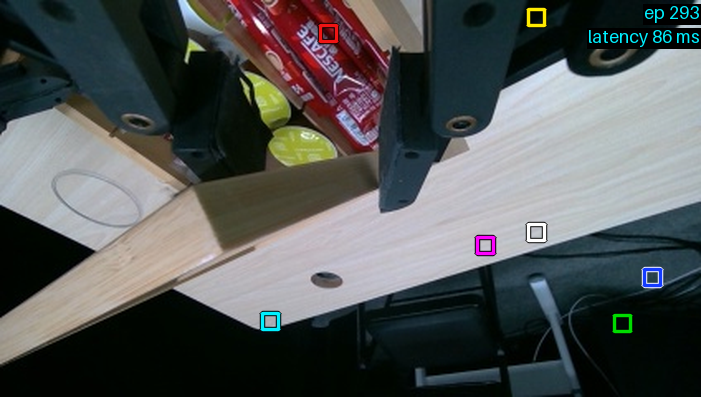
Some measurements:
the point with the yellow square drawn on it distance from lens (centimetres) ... 6.1
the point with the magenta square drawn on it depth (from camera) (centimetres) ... 46.7
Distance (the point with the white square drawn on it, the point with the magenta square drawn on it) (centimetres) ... 6.3
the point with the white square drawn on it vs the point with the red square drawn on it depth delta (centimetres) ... 23.2
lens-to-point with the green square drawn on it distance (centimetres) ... 150.7
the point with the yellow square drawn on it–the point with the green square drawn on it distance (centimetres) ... 191.4
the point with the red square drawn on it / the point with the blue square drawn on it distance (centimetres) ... 202.4
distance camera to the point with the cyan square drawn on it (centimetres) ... 69.0
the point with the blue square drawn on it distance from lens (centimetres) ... 161.5
